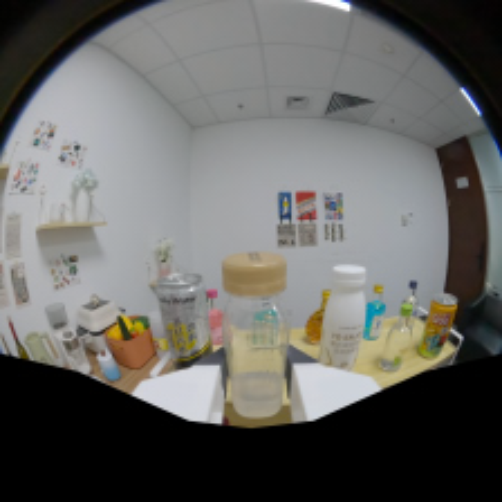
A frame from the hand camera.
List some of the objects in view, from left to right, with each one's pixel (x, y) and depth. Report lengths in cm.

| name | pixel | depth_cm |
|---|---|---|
| light blue bottle | [108, 366] | 46.7 |
| orange basket | [140, 350] | 60.2 |
| white vase | [164, 267] | 136.7 |
| silver beverage can | [182, 296] | 18.2 |
| pink bottle | [214, 317] | 30.9 |
| clear glass bottle | [314, 323] | 29.3 |
| white plastic bottle | [344, 319] | 18.2 |
| blue liquid bottle | [375, 310] | 26.7 |
| clear glass bottle | [400, 337] | 17.2 |

